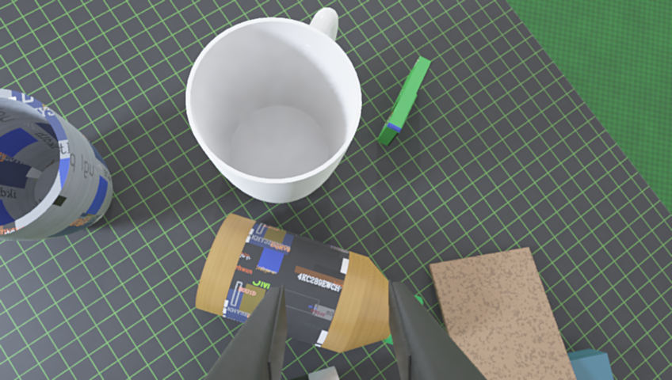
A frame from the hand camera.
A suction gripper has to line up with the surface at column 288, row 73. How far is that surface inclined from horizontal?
87°
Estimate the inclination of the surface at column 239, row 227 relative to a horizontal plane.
48°
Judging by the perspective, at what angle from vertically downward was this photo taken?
11°
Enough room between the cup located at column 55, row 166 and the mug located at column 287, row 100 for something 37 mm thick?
yes
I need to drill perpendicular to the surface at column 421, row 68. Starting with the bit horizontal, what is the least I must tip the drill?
90°
